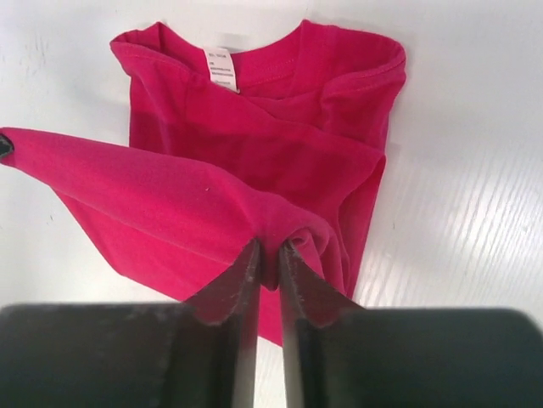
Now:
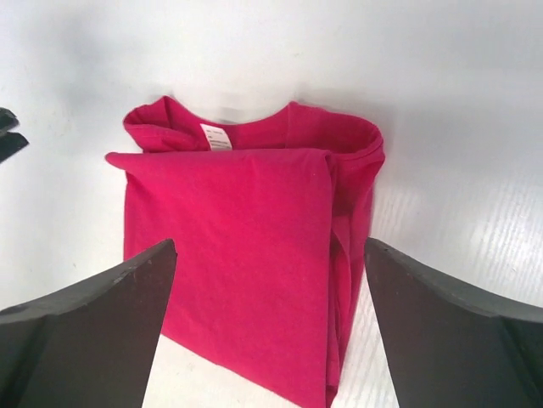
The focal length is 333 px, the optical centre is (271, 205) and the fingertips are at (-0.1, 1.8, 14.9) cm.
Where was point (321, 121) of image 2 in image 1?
[336, 40]
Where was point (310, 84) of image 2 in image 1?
[324, 1]
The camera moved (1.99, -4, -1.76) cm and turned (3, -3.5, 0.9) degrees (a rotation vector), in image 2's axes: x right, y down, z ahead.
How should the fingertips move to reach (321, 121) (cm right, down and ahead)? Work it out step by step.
Same point in image 1: (336, 40)
Lens distortion: small
Without the rotation = (336, 40) rotated by (-3, 3.5, -0.9) degrees = (353, 58)
Parallax in y = 58 - 121 = -63 px
Pixels from centre = 58 - 205 = -147 px
Depth = (focal length * move down - pixels from centre * move ahead) / parallax = (333 * (-4) - (-147) * (-1.76)) / (-63) = (-1332 - 258.72) / (-63) = -1590.72 / (-63) = 25.2 cm
Right of the camera = (x - centre x) * depth / focal length = (321 - 271) * 25.2 / 333 = 3.8 cm
Down from the camera = (y - centre y) * depth / focal length = (121 - 205) * 25.2 / 333 = -6.4 cm
From the fingertips = (right, down, depth) - fingertips = (3.8, -6.4, 25.2) - (-0.1, 1.8, 14.9) = (3.9, -8.2, 10.3) cm
Between the fingers? no
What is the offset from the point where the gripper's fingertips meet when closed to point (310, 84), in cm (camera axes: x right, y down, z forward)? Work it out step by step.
Same point in image 1: (324, 1)
Lens distortion: small
Without the rotation = (324, 1) rotated by (-3, 3.5, -0.9) degrees = (340, 21)
Parallax in y = 21 - 84 = -63 px
Pixels from centre = 21 - 205 = -184 px
Depth = (focal length * move down - pixels from centre * move ahead) / parallax = (333 * (-4) - (-184) * (-1.76)) / (-63) = (-1332 - 323.84) / (-63) = -1655.84 / (-63) = 26.3 cm
Right of the camera = (x - centre x) * depth / focal length = (310 - 271) * 26.3 / 333 = 3.1 cm
Down from the camera = (y - centre y) * depth / focal length = (84 - 205) * 26.3 / 333 = -9.6 cm
From the fingertips = (right, down, depth) - fingertips = (3.1, -9.6, 26.3) - (-0.1, 1.8, 14.9) = (3.2, -11.4, 11.4) cm
Between the fingers? no
